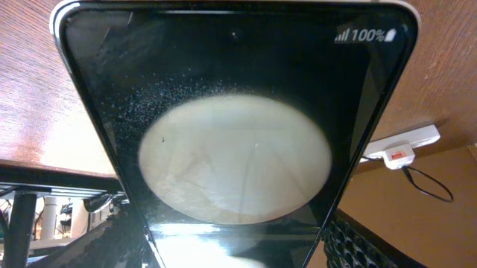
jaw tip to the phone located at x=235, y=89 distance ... 2.3 in
